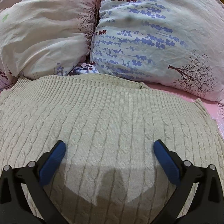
the spot at pixel (189, 68) z-depth:
14.6 centimetres
the spot at pixel (36, 73) observed depth:
16.9 centimetres
the spot at pixel (101, 24) depth (from camera):
14.5 centimetres
distance from camera to the spot at pixel (195, 91):
18.0 centimetres
est. distance the spot at pixel (101, 24) to the spot at pixel (36, 73):
16.0 centimetres
the spot at pixel (193, 147) camera distance:
10.3 centimetres
